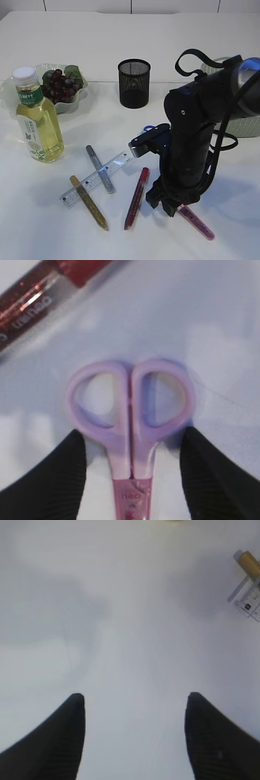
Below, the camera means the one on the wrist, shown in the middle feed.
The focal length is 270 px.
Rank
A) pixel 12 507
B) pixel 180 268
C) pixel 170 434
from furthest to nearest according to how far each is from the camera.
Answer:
pixel 170 434
pixel 180 268
pixel 12 507

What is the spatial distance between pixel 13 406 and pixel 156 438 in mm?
63

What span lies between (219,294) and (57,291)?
0.06 m

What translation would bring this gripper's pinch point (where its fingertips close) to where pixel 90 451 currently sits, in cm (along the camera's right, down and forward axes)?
(-1.9, 0.8, 0.2)

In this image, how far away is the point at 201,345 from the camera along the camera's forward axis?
0.340 feet

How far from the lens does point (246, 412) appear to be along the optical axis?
11.4 cm

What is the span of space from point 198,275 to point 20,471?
0.12 metres

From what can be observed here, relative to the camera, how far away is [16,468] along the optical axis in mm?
129

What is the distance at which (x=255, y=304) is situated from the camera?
0.318 ft

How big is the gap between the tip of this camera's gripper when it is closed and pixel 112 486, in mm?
29

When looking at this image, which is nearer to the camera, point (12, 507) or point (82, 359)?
point (12, 507)

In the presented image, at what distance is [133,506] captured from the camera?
0.426 ft

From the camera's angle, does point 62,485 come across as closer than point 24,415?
Yes

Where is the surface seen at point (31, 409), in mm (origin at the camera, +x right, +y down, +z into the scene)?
(-43, 9, 117)

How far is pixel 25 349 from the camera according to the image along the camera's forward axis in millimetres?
107

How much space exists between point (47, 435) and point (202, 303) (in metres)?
0.09

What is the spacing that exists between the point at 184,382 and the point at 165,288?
38 millimetres

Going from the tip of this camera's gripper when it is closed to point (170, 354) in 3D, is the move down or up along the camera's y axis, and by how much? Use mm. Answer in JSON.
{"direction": "up", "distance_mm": 35}

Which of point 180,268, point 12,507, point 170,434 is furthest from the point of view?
point 170,434

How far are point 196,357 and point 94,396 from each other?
45mm

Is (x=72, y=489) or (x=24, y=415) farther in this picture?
(x=24, y=415)

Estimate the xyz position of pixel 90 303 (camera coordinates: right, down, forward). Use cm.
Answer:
(-1.5, -3.2, 9.9)

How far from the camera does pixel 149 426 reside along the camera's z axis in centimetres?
11.6

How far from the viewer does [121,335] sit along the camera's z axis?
0.339ft

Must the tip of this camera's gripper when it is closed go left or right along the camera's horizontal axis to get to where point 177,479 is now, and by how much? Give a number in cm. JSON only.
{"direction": "right", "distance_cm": 2.2}

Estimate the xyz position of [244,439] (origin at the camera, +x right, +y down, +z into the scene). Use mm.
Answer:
(51, 22, 119)

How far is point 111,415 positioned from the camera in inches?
4.57
